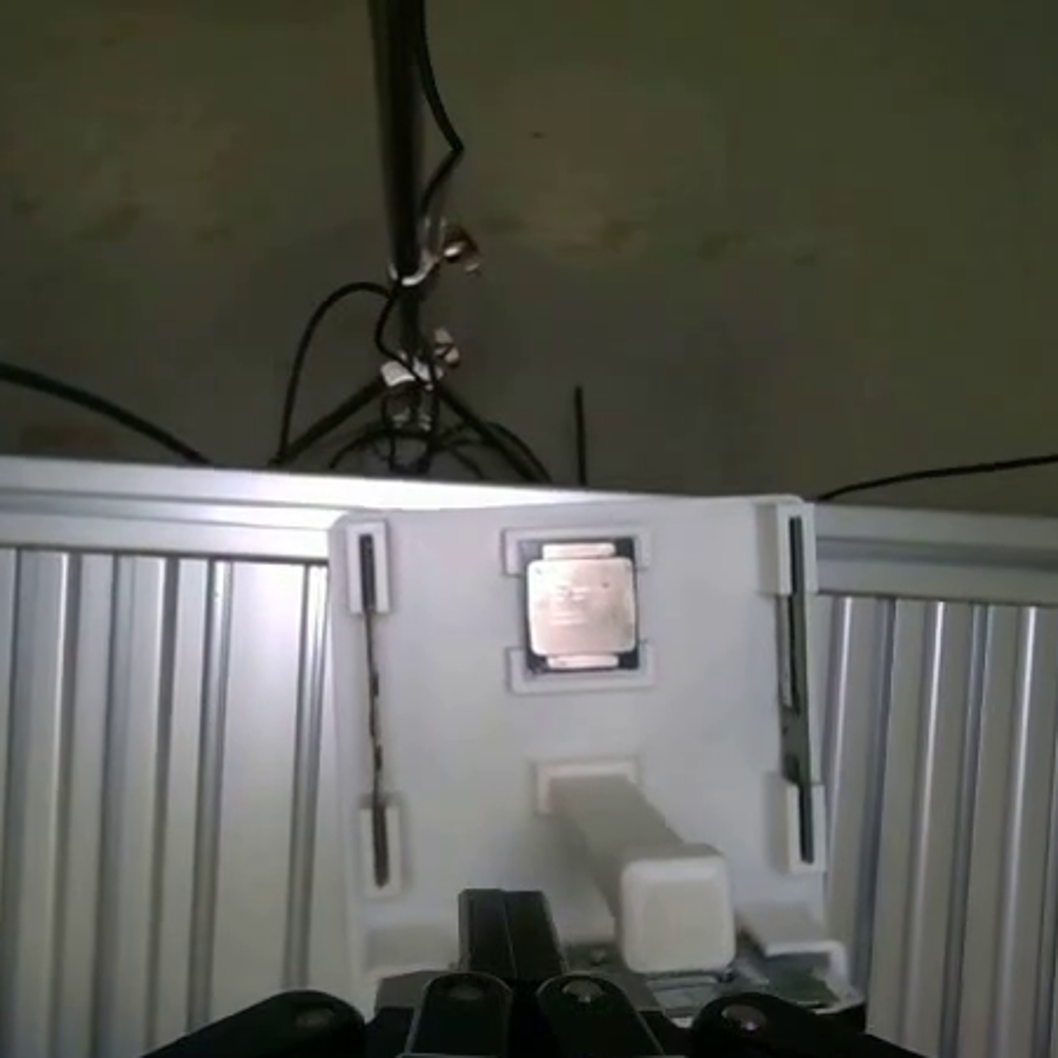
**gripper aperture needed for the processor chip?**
42 millimetres

